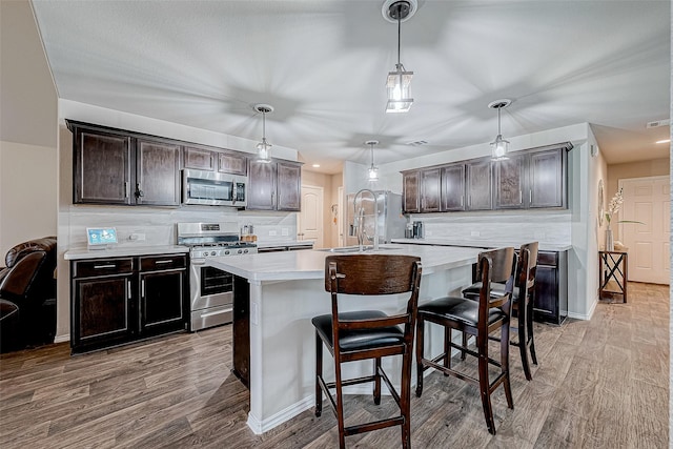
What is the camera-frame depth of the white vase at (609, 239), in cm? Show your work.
Edge pixels: (608, 227), (610, 251)
True size across the view ≈ 38.0 cm
Apparent size = √((610 − 608)² + (251 − 227)²) = 24 px
Focal length ≈ 300 px
Distance = focal length × true size ÷ apparent size = 300 × 38.0 ÷ 24 = 475.0 cm
